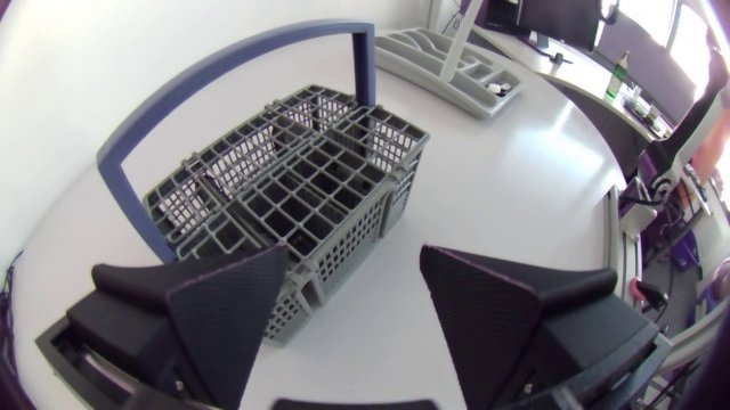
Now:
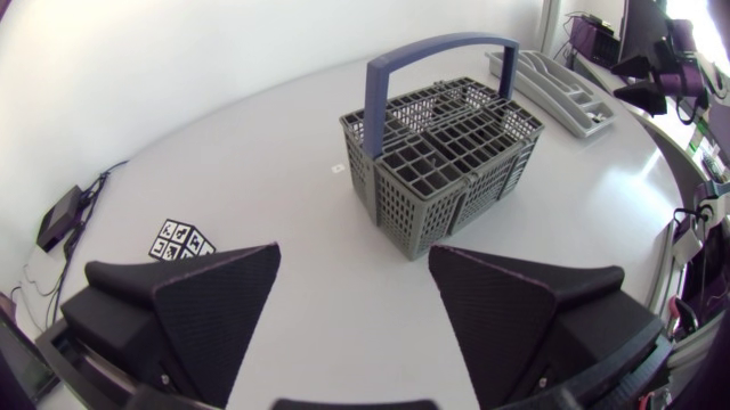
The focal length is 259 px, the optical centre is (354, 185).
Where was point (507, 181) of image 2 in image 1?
[385, 219]
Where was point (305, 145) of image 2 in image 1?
hidden
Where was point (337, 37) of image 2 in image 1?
[186, 58]
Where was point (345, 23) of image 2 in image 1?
[193, 41]
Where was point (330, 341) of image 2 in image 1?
out of view
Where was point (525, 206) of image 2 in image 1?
[421, 234]
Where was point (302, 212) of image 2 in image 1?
hidden
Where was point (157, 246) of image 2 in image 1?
out of view
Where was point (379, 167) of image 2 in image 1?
hidden
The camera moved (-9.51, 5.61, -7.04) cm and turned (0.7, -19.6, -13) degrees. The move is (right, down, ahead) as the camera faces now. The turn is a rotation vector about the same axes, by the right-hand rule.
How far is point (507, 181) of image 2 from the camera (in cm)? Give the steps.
In image 1: (385, 219)
Lens distortion: too large to triangulate
Depth by eye: about 29.5 cm
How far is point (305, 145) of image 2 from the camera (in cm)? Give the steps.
In image 1: hidden, so can't triangulate
Depth by eye: about 45.3 cm
